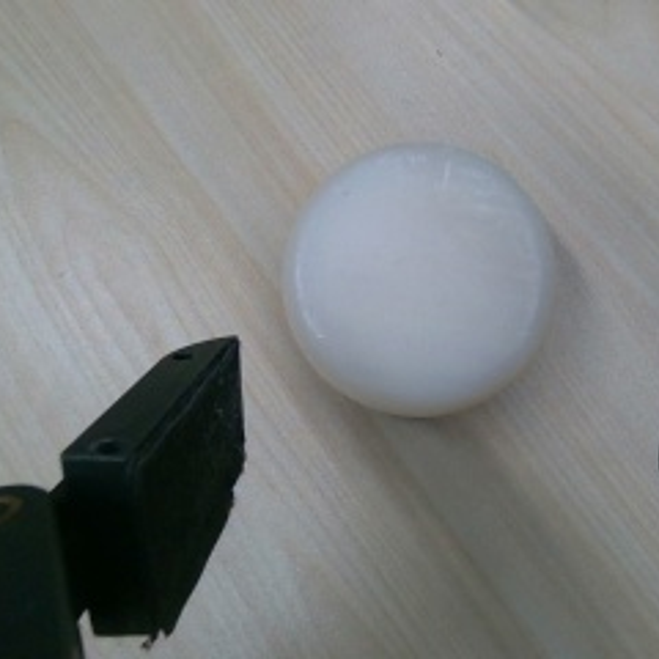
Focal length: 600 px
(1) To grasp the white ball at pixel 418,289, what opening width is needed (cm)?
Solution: 6.1 cm, roughly.
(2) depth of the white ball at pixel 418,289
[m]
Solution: I'd say 0.134 m.
